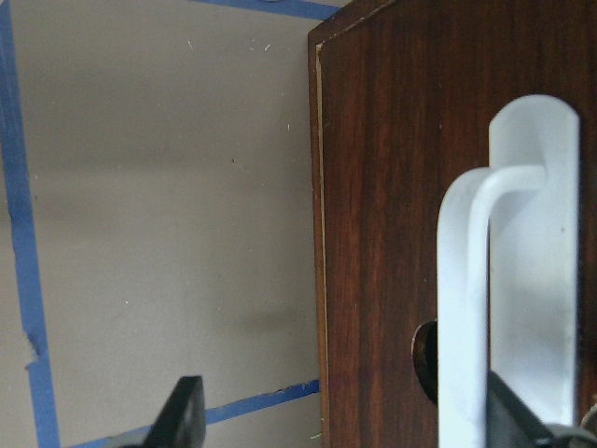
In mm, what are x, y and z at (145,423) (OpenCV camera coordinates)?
(-90, 115, 245)

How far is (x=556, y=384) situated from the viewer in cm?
13.3

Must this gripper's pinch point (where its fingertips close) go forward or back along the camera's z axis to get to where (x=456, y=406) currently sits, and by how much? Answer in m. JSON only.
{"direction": "back", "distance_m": 0.026}

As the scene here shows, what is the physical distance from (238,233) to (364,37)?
130 millimetres

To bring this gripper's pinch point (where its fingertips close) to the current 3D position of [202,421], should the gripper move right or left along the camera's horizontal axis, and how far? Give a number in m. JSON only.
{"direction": "left", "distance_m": 0.044}

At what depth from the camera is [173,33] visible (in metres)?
0.235

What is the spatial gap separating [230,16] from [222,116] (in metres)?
0.057

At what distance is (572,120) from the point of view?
123mm

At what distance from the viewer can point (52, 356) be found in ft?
0.723

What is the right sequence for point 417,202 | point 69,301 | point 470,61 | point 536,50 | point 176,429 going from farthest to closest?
point 69,301 → point 417,202 → point 470,61 → point 536,50 → point 176,429

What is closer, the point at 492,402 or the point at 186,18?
the point at 492,402

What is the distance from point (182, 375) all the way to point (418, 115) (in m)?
0.194

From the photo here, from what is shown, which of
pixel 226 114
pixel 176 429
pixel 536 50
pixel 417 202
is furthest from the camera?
pixel 226 114

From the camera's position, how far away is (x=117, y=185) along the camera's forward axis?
0.228 metres

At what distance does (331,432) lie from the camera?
28.3 cm

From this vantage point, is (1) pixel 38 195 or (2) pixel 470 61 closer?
(2) pixel 470 61

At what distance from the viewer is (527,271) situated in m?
0.138

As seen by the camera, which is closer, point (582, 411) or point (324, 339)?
point (582, 411)

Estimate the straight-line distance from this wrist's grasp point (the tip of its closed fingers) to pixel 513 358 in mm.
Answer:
63

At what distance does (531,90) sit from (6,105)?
0.735ft

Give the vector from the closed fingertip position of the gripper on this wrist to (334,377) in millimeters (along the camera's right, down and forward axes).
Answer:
(9, 39, 113)

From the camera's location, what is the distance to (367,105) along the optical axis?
22.0 centimetres

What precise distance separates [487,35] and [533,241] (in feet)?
0.244

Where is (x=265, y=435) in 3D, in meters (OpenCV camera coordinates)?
(-0.025, 0.139, 0.281)

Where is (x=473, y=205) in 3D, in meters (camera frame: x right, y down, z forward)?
(0.049, -0.005, 0.125)

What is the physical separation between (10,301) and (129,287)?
0.179ft

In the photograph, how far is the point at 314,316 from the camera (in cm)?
29.1
